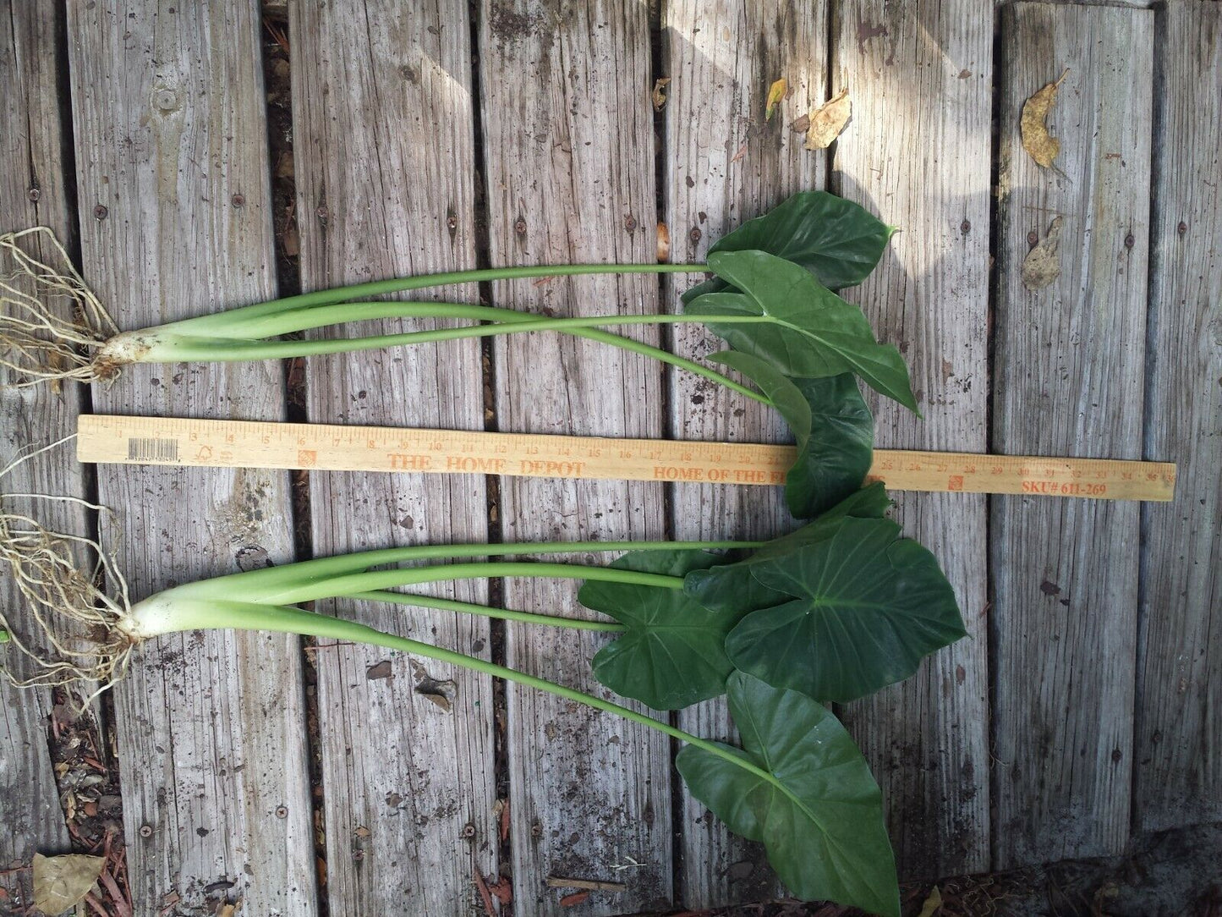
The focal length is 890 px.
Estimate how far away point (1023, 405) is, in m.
0.83
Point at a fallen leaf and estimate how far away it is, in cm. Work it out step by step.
Position in the image: (1040, 125)
Edge pixels: (1038, 162), (1065, 68)
Span in pixels = √((1065 - 1038)² + (162 - 68)²) = 98 px
Real span ≈ 9.2 cm
Distance from the camera = focal length × real span / span in pixels = 890 × 9.2 / 98 = 83.6 cm
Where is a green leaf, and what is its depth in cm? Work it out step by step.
Position in the image: (846, 612)
Edge pixels: (728, 652), (946, 581)
Span in pixels = √((946 - 728)² + (652 - 581)²) = 229 px
Real span ≈ 17.5 cm
Distance from the camera = focal length × real span / span in pixels = 890 × 17.5 / 229 = 68.0 cm
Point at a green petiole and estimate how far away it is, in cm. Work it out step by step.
Position in the image: (411, 645)
Edge pixels: (176, 606), (777, 782)
Span in pixels = √((777 - 176)² + (782 - 606)²) = 626 px
Real span ≈ 50.7 cm
Distance from the camera = focal length × real span / span in pixels = 890 × 50.7 / 626 = 72.1 cm
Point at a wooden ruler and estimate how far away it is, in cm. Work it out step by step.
Position in the image: (583, 458)
Edge pixels: (77, 436), (1169, 480)
Span in pixels = √((1169 - 77)² + (480 - 436)²) = 1093 px
Real span ≈ 94.0 cm
Distance from the camera = focal length × real span / span in pixels = 890 × 94.0 / 1093 = 76.5 cm
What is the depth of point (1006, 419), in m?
0.83
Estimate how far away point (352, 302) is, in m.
0.75
